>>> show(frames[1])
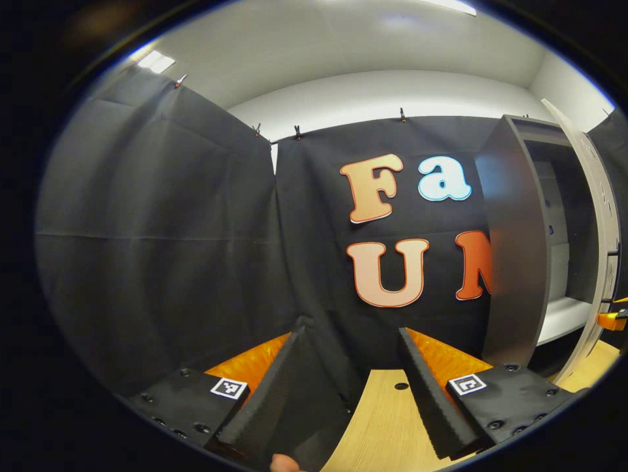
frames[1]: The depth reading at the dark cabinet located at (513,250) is 36 centimetres.
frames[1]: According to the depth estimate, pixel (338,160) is 94 centimetres from the camera.
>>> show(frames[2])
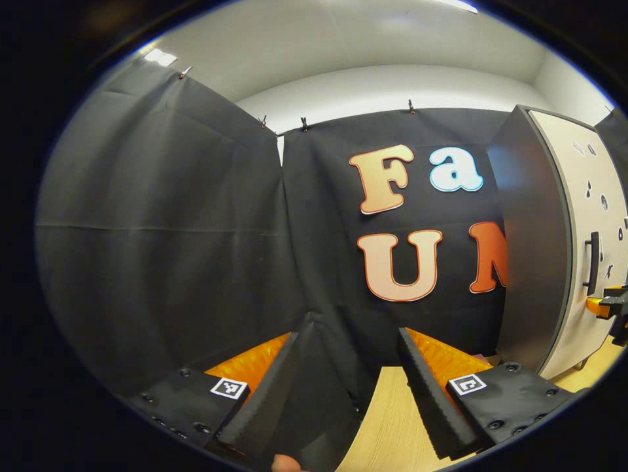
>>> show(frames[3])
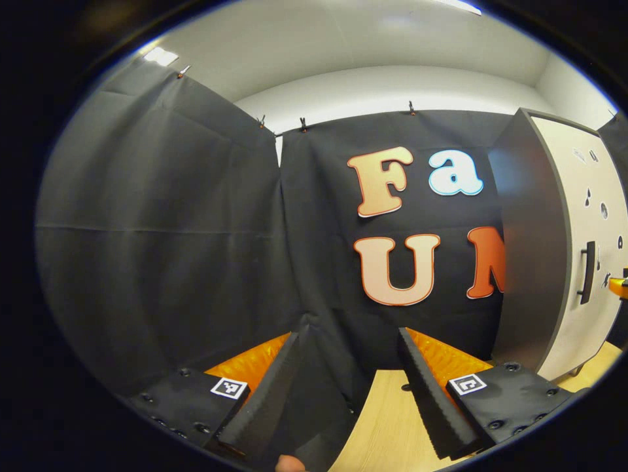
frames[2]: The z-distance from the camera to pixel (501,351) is 39 centimetres.
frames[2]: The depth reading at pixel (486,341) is 54 centimetres.
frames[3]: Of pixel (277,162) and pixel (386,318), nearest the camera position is pixel (386,318).
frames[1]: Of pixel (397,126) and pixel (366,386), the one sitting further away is pixel (397,126).
